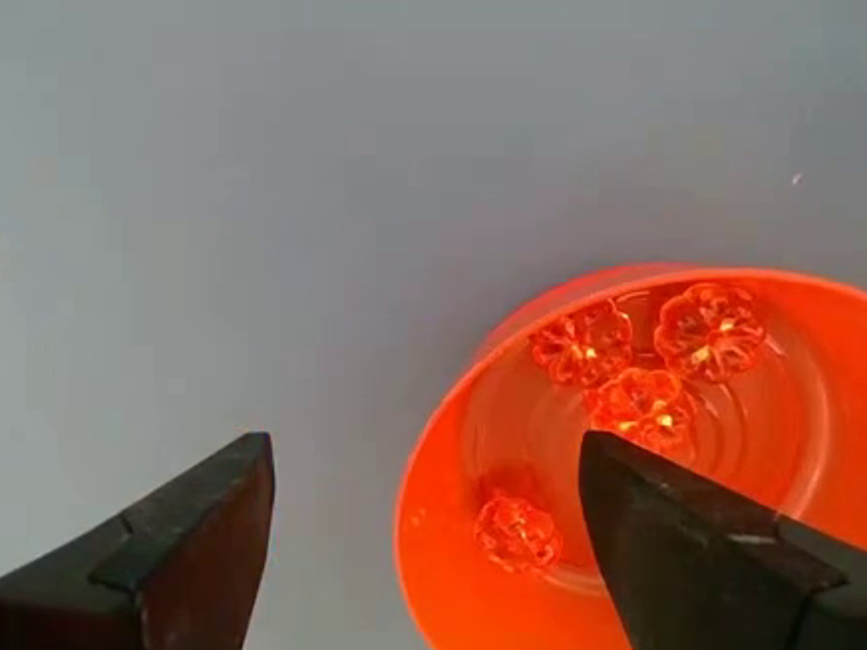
1. To grab the orange bowl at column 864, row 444, do I steer left or right? Answer in JSON.
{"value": "right"}
2. how far ahead along the gripper direction is the orange bowl
(in millimeters) Answer in JSON.
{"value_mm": 35}
